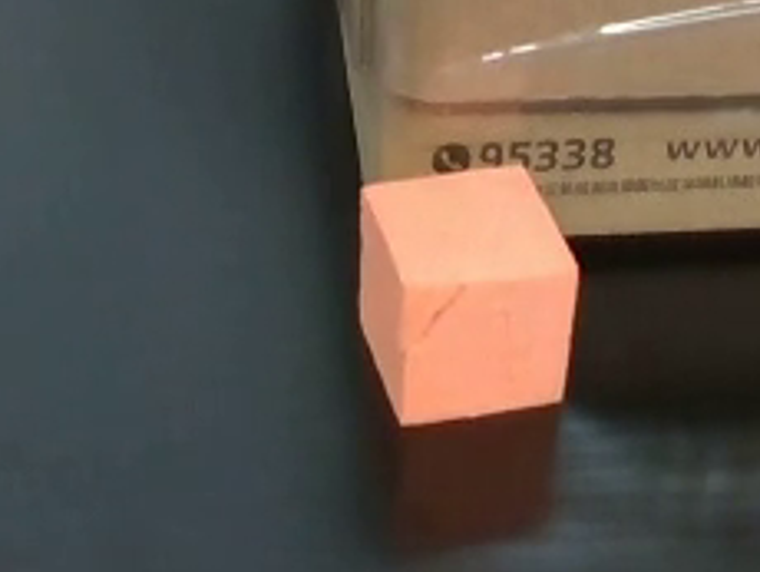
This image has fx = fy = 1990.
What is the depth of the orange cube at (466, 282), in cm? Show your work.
True span: about 5.2 cm
Edges: (453, 172), (484, 418)
Span in the image = sqrt((484 - 453)^2 + (418 - 172)^2) = 248 px
Depth = focal length * true span / span in the image = 1990 * 5.2 / 248 = 41.7 cm
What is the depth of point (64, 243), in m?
0.460
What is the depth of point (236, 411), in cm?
41.5
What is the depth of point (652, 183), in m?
0.441
